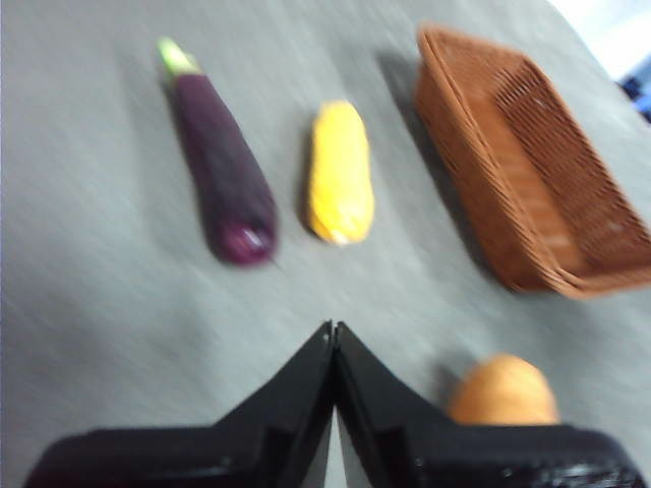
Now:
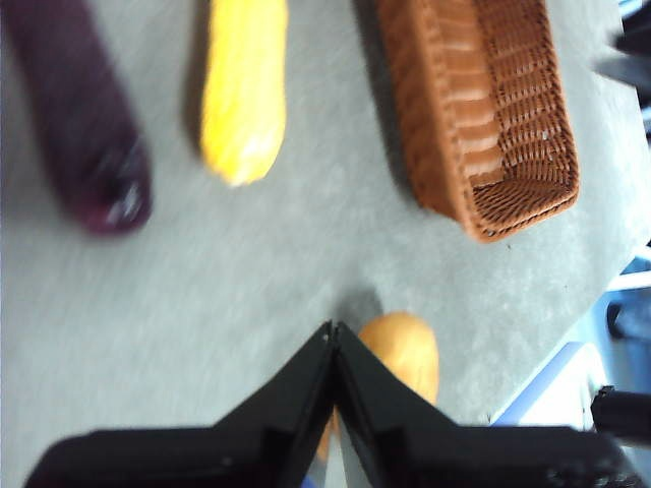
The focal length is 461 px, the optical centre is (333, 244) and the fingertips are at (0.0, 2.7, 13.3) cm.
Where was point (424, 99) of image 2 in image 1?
[488, 191]
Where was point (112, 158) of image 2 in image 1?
[253, 207]
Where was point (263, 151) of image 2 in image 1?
[361, 217]
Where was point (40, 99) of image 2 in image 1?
[204, 172]
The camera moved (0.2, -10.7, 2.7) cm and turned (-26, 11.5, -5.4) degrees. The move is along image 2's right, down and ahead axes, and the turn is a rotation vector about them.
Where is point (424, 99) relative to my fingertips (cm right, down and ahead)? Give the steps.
Same point in image 1: (488, 191)
Lens distortion: small
With the camera's turn undone = (488, 191) rotated by (26, -11.5, 5.4) degrees = (421, -28)
Disparity in y = -28 − 99 = -127 px
Pixels from centre = -28 − 244 = -272 px
Depth = (focal length × move down − pixels from centre × move ahead) ÷ disparity = (461 × (-10.7) − (-272) × 2.7) ÷ (-127) = (-4932.7 − (-734.4)) ÷ (-127) = -4198.3 ÷ (-127) = 33.1 cm
Right of the camera = (x − centre x) × depth ÷ focal length = (424 − 333) × 33.1 ÷ 461 = 6.5 cm
Down from the camera = (y − centre y) × depth ÷ focal length = (99 − 244) × 33.1 ÷ 461 = -10.4 cm
Offset = (right, down, depth) − fingertips = (6.5, -10.4, 33.1) − (0.0, 2.7, 13.3) = (6.5, -13.1, 19.8) cm
Between the fingers? no
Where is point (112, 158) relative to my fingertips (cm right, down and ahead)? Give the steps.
Same point in image 1: (253, 207)
Lens distortion: small
With the camera's turn undone = (253, 207) rotated by (26, -11.5, 5.4) degrees = (145, -55)
Disparity in y = -55 − 158 = -213 px
Pixels from centre = -55 − 244 = -299 px
Depth = (focal length × move down − pixels from centre × move ahead) ÷ disparity = (461 × (-10.7) − (-299) × 2.7) ÷ (-213) = (-4932.7 − (-807.3)) ÷ (-213) = -4125.4 ÷ (-213) = 19.4 cm
Right of the camera = (x − centre x) × depth ÷ focal length = (112 − 333) × 19.4 ÷ 461 = -9.3 cm
Down from the camera = (y − centre y) × depth ÷ focal length = (158 − 244) × 19.4 ÷ 461 = -3.6 cm
Offset = (right, down, depth) − fingertips = (-9.3, -3.6, 19.4) − (0.0, 2.7, 13.3) = (-9.3, -6.3, 6.1) cm
Between the fingers? no
